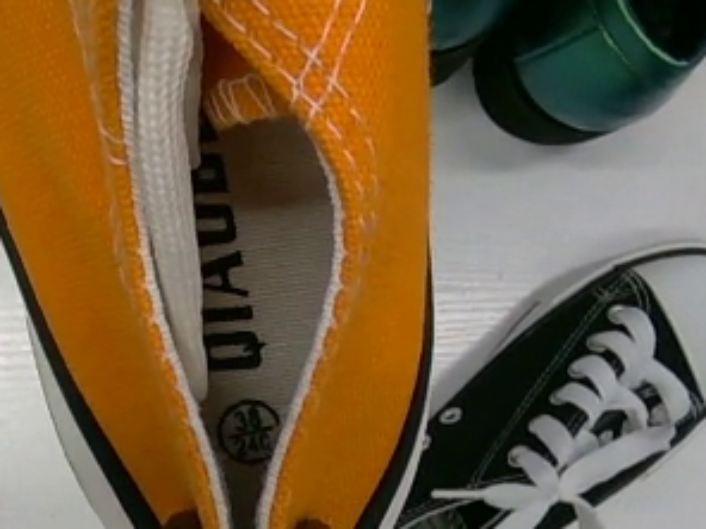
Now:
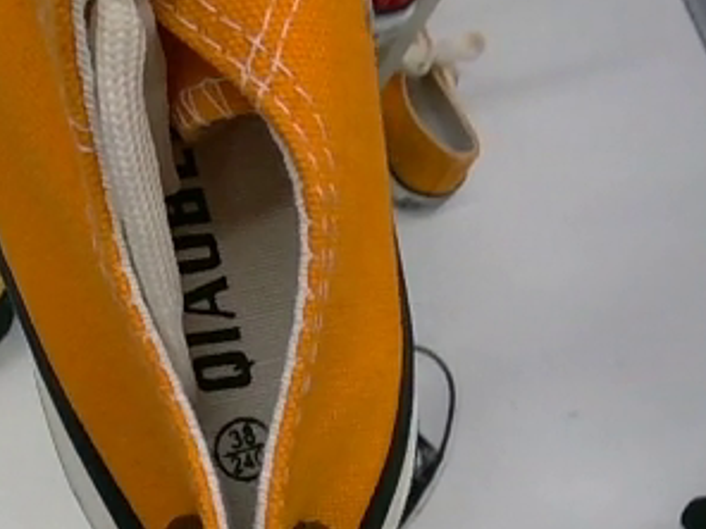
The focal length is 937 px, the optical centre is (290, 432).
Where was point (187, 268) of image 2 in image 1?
moved
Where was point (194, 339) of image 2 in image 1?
moved
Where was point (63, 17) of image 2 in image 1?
moved
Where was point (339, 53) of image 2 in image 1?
moved
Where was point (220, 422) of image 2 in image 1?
moved
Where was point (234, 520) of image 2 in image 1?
moved
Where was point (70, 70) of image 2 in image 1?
moved
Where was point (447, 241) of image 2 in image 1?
out of view
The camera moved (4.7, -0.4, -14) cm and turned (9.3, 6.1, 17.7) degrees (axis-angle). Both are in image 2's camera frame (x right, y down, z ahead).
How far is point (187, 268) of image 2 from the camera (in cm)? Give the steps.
Match in image 1: it moved, so can't triangulate
Depth by eye ≈ 14.2 cm
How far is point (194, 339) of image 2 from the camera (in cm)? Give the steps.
Match in image 1: it moved, so can't triangulate
Depth by eye ≈ 14.1 cm
